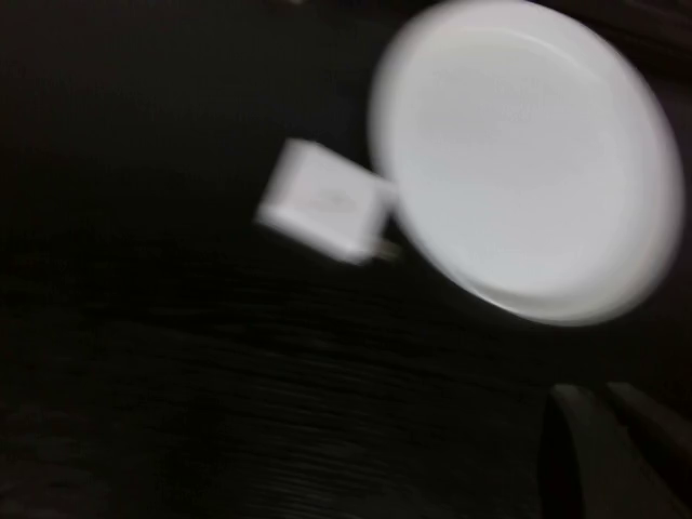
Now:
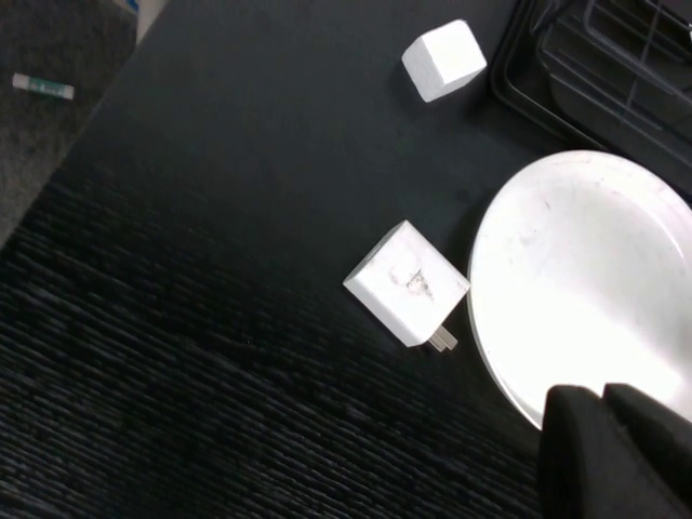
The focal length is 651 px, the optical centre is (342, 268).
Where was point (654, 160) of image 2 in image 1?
out of view
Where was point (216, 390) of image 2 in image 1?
[175, 362]
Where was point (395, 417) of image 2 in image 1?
[357, 335]
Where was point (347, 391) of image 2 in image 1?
[304, 325]
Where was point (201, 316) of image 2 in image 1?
[138, 296]
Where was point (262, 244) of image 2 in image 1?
[177, 208]
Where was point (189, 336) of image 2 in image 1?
[133, 319]
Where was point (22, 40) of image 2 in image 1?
out of view
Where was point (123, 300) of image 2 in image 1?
[55, 304]
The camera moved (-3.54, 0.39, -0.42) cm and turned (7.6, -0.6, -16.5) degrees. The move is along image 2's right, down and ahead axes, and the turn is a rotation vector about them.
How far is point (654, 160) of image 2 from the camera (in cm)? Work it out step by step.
Same point in image 1: out of view, so can't triangulate
Depth by eye ≈ 44.8 cm
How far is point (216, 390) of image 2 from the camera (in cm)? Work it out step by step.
Same point in image 1: (175, 362)
Lens distortion: small
With the camera's turn undone = (175, 362) rotated by (-7.6, 0.6, 16.5) degrees = (146, 399)
Shift in x = 146 - 216 = -70 px
Pixels from centre = 146 - 342 = -196 px
Depth = (focal length × move right - pixels from centre × move ahead) / shift = (651 × (-3.54) - (-196) × (-0.42)) / (-70) = (-2304.54 - 82.32) / (-70) = -2386.86 / (-70) = 34.1 cm
